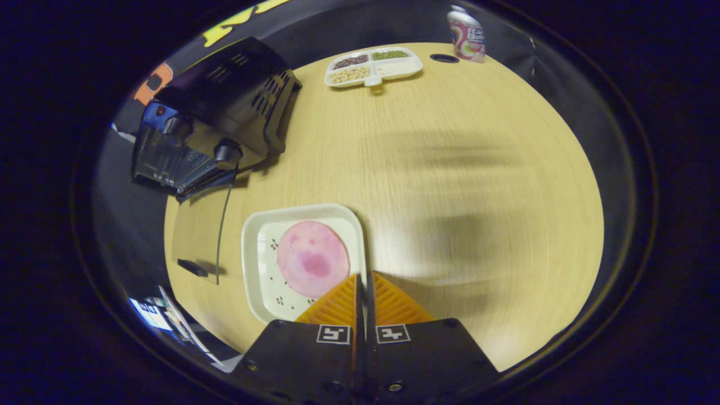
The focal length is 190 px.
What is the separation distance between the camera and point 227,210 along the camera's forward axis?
225mm

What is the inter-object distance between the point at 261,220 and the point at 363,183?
0.413 ft

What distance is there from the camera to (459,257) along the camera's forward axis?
12.6 cm

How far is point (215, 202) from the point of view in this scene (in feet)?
0.783

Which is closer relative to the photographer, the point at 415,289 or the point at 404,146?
the point at 415,289

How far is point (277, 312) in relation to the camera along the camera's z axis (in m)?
0.157

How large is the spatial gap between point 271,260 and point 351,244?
10.0 centimetres

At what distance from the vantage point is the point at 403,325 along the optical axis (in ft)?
0.214

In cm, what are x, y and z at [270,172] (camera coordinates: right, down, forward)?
(-12.0, -5.1, 21.1)

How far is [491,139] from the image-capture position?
13.8 cm

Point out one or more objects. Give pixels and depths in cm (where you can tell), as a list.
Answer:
- divided snack tray [373,64]
- white square plate [270,256]: 17.7 cm
- oven [216,117]
- bottle [466,39]

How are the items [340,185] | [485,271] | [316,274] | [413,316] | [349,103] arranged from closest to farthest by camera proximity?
[413,316] < [485,271] < [316,274] < [340,185] < [349,103]

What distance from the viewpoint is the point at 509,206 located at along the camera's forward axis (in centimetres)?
12.0

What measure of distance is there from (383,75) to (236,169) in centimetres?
25.0

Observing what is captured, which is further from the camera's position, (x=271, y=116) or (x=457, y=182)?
(x=271, y=116)

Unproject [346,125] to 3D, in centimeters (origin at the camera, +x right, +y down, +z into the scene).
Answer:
(-1.7, -10.9, 19.3)

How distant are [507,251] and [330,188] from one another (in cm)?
18.2

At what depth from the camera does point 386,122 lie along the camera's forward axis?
179 millimetres
